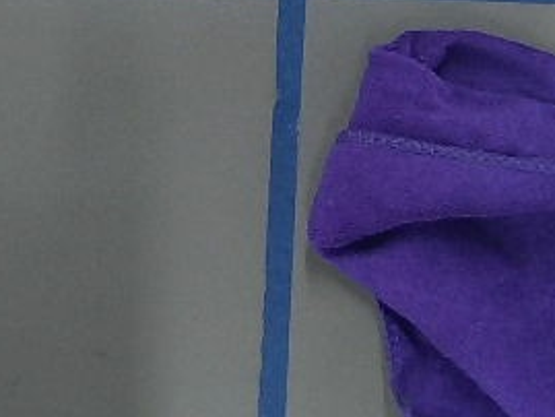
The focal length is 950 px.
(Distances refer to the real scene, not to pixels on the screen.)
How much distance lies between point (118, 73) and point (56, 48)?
0.080 ft

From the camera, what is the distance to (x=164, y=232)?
1.136 feet

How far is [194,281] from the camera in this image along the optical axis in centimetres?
34.6

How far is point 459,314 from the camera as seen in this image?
13.05 inches

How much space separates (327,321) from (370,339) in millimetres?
17

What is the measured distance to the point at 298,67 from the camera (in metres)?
0.35

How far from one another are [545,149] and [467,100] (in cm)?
3.2

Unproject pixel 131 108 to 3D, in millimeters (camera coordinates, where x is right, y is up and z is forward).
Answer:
(-54, 37, 346)

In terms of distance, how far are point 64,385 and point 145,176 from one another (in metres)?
0.08

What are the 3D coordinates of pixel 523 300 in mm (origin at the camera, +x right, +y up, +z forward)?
(86, -32, 340)

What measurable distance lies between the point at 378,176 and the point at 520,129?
5.4 cm

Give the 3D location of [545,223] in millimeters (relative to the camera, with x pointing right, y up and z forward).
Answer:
(96, -5, 345)

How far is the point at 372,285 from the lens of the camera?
336mm

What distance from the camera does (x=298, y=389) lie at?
0.35 m

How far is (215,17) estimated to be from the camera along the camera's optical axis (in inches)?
13.66

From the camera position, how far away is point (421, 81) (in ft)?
1.09

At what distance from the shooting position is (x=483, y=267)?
1.105 feet
